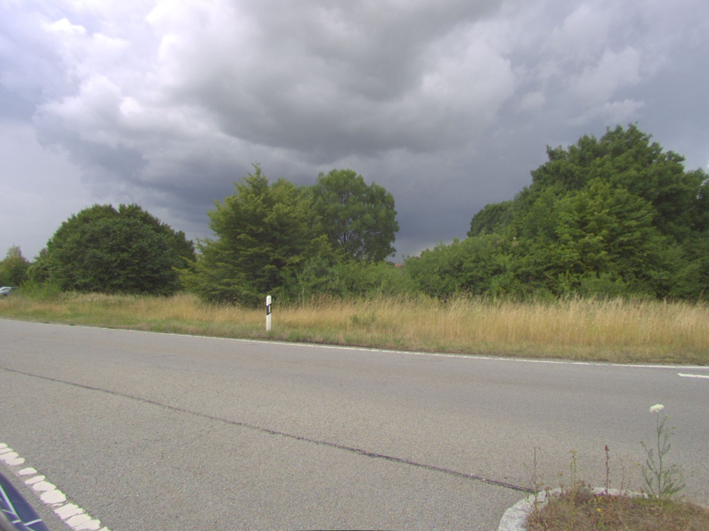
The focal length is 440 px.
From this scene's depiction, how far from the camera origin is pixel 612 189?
22.9 meters

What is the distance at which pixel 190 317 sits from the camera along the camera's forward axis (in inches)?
596

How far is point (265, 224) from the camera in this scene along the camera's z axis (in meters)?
20.5

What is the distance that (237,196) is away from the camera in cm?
1994

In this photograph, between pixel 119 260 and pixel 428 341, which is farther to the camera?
pixel 119 260

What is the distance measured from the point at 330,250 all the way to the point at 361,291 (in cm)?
264

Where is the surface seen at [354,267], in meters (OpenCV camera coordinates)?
(-0.02, 0.08, 21.26)

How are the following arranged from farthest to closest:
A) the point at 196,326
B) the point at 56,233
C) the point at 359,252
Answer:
1. the point at 56,233
2. the point at 359,252
3. the point at 196,326

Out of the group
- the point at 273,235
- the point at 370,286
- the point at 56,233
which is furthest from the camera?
the point at 56,233

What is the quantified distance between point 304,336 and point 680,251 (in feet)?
63.3

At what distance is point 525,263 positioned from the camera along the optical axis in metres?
20.8

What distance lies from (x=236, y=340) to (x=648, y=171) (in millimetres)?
23228

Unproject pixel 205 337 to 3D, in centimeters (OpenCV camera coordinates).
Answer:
(-395, 186, 1166)

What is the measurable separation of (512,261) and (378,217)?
26.4ft

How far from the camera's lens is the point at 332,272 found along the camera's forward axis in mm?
19965

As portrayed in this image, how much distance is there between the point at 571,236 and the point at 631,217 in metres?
3.25

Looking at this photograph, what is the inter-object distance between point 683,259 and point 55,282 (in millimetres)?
36890

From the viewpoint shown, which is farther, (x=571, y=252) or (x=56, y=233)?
(x=56, y=233)

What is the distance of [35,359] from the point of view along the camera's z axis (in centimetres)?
788

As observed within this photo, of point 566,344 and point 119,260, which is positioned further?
point 119,260

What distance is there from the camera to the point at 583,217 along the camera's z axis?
74.1ft

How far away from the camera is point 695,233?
23.6 metres

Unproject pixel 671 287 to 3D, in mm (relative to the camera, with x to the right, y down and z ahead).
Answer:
(14667, 983, 20715)
